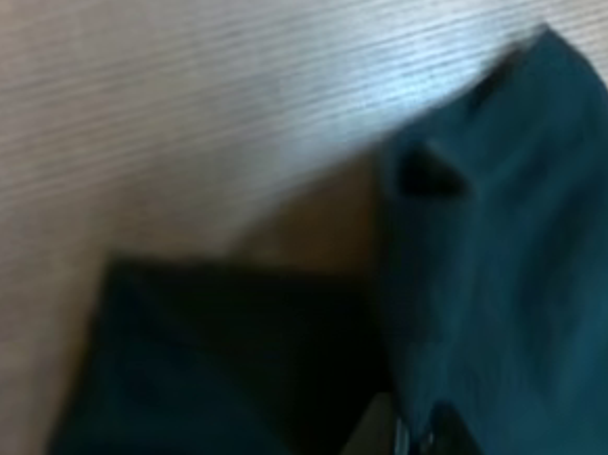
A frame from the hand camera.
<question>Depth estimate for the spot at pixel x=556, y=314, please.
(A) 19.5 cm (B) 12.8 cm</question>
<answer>A</answer>
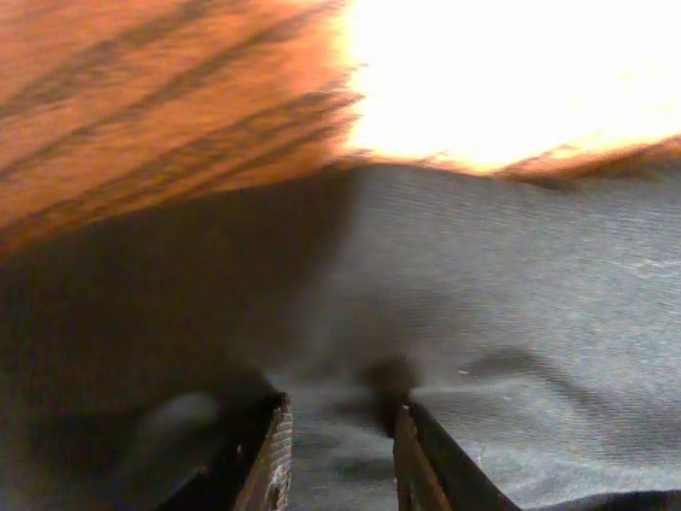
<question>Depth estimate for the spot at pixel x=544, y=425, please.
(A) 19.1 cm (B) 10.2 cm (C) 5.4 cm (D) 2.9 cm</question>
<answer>B</answer>
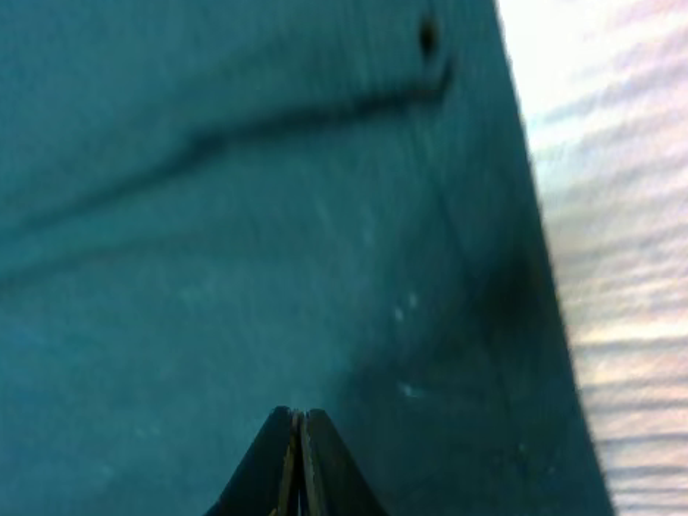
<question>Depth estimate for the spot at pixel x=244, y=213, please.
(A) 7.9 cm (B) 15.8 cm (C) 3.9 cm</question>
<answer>B</answer>
